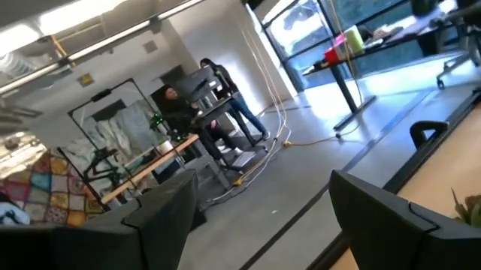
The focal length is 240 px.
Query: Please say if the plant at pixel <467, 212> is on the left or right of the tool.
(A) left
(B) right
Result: B
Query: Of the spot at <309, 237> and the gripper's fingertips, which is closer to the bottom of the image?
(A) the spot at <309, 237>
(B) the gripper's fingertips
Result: A
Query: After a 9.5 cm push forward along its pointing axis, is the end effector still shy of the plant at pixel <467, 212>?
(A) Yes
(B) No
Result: A
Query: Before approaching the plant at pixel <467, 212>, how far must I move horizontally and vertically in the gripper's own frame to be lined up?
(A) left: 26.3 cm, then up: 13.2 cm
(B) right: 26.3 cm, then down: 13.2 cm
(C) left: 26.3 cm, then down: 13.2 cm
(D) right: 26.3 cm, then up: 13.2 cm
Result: B
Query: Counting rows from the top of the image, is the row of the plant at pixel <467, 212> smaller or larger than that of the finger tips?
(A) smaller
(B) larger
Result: B
